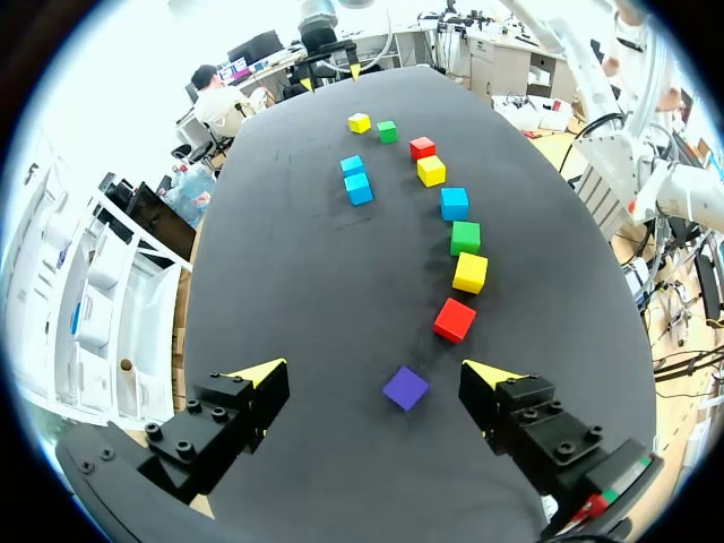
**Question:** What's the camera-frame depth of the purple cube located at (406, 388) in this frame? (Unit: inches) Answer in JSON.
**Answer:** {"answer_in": 7.5}

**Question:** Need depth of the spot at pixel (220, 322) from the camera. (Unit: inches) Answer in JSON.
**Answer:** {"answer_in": 11.4}

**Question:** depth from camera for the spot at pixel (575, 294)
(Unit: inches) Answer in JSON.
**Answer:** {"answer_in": 8.3}

